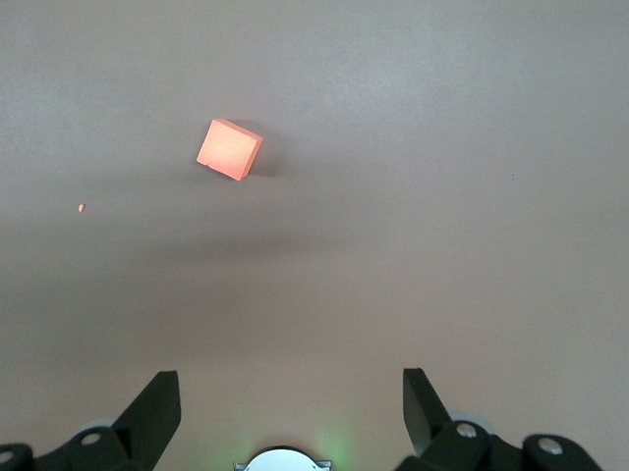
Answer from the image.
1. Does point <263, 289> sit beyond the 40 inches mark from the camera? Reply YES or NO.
NO
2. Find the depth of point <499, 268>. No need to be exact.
Approximately 24 inches.
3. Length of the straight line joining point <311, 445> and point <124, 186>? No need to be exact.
They're about 23 inches apart.
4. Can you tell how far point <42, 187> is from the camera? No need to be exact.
Maybe 23 inches.
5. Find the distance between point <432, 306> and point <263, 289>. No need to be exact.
Straight line: 11 inches.
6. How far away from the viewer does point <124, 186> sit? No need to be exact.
Roughly 23 inches.
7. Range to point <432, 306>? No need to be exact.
25 inches.
